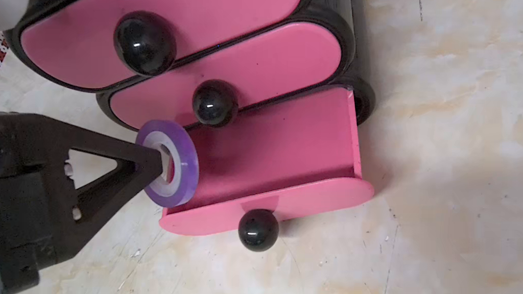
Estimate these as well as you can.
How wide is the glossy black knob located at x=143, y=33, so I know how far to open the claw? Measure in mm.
30
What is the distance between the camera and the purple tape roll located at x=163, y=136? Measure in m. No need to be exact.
0.23
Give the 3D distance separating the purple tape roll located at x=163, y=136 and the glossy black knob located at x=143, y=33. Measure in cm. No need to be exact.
6
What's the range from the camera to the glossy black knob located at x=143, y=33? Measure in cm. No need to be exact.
18
